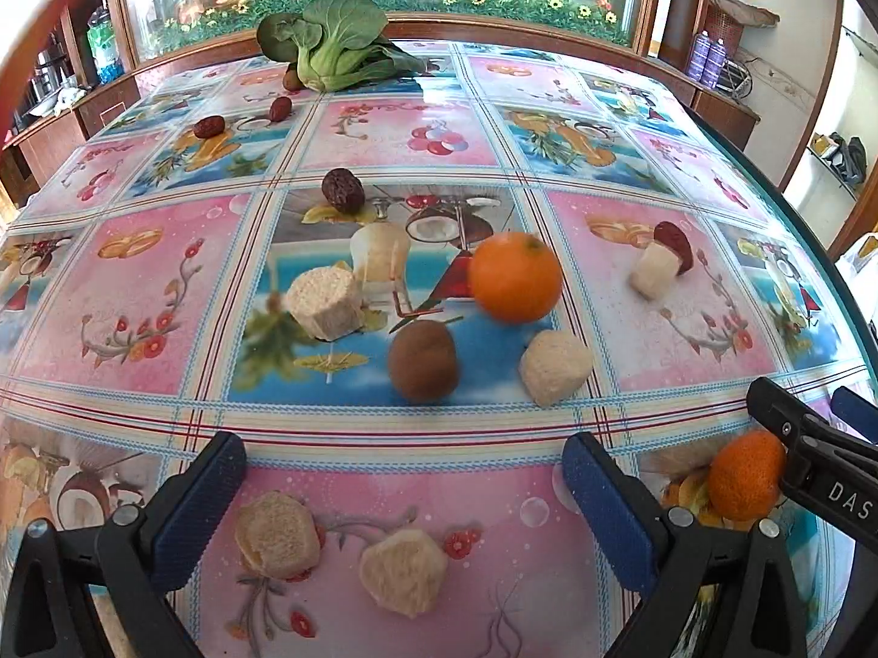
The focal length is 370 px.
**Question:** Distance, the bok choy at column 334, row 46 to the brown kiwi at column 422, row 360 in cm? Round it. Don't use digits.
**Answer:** thirty-one centimetres

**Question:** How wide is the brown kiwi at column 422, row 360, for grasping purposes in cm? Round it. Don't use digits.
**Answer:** two centimetres

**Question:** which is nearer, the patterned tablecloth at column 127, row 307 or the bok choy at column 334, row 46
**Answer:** the patterned tablecloth

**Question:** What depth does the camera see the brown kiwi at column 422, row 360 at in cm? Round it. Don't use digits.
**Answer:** eleven centimetres

